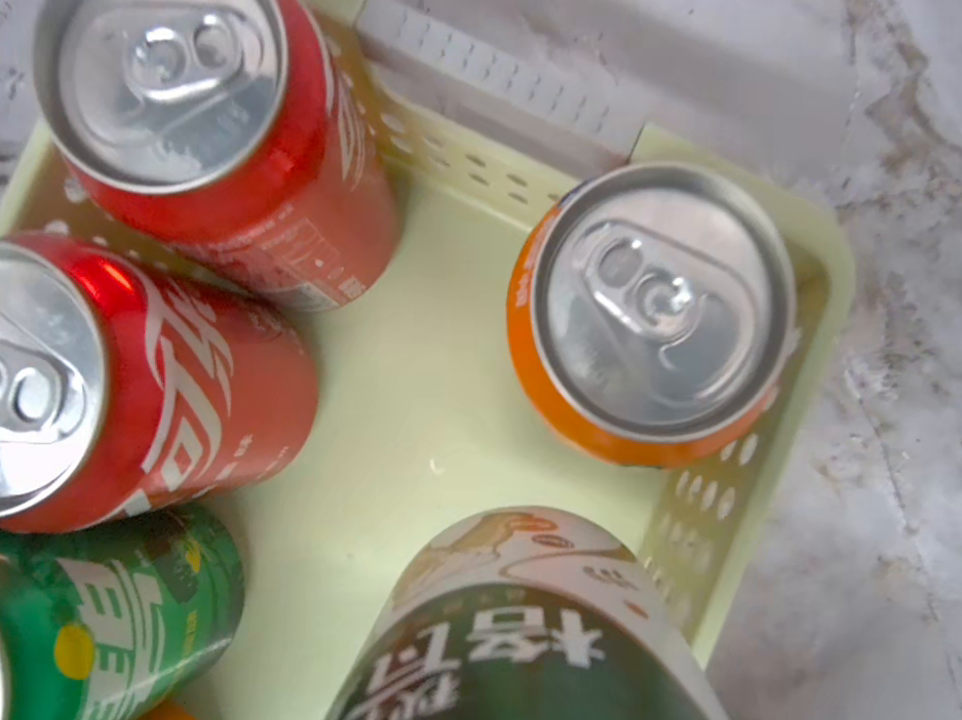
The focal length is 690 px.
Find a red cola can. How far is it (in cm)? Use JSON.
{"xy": [198, 104], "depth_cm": 14.8}
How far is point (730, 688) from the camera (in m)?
0.255
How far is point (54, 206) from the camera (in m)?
0.190
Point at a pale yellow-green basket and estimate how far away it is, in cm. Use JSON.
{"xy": [431, 445], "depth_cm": 25.7}
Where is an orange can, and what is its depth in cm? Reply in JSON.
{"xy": [650, 313], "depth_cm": 14.3}
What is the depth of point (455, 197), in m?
0.258
